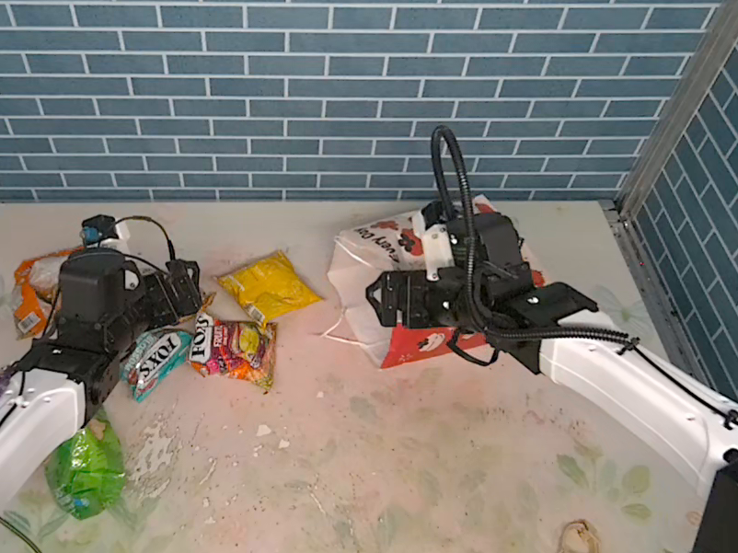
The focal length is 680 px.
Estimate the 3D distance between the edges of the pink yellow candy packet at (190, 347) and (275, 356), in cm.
12.7
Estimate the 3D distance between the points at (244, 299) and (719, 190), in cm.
74.9
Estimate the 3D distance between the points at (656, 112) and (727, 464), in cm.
85.2
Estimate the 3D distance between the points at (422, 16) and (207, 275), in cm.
53.0
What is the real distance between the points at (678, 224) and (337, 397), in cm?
66.3
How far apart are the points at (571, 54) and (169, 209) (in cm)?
72.2
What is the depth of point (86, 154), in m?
1.205
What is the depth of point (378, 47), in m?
1.036
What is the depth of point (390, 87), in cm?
109.3
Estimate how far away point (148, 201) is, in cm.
129.2
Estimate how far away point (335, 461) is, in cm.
93.1
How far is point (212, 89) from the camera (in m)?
1.107
